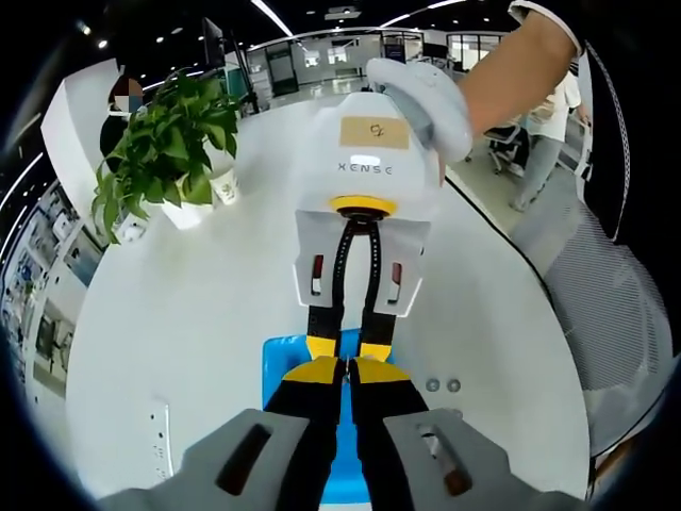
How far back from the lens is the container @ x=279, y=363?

20.6 cm.

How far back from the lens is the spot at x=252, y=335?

26.1 cm.

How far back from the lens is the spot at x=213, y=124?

29.2 cm.

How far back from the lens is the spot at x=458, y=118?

7.0 cm.

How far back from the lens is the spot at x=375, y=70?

7.7 cm.

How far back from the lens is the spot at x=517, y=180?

160.4 cm.

